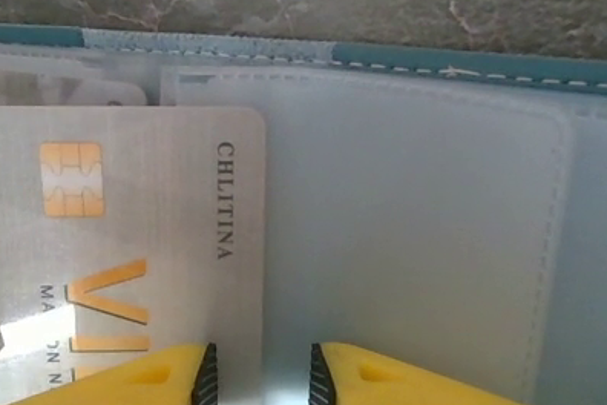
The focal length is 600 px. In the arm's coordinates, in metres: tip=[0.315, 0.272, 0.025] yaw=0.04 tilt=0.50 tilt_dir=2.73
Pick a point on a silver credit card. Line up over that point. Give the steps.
Silver credit card: at (74, 226)
Going straight down, the gripper lands at: (264, 369)
Offset right in the image: about -0.025 m
Offset up in the image: about 0.024 m
Image right, in the arm's axes = (cos(yaw), sin(yaw)) = (cos(0.04), sin(0.04)) = (0.999, 0.040)
Image up, in the arm's axes = (-sin(yaw), cos(yaw)) = (-0.040, 0.999)
Move = offset right * image right + offset up * image up = -0.025 * (0.999, 0.040) + 0.024 * (-0.040, 0.999) = (-0.026, 0.023) m
Target = tip + move = (0.315, 0.272) + (-0.026, 0.023) = (0.289, 0.295) m
Length of the move = sqrt((-0.026)^2 + 0.023^2) = 0.035 m
Already lined up (within 0.02 m)? 0.035 >= 0.02, so no
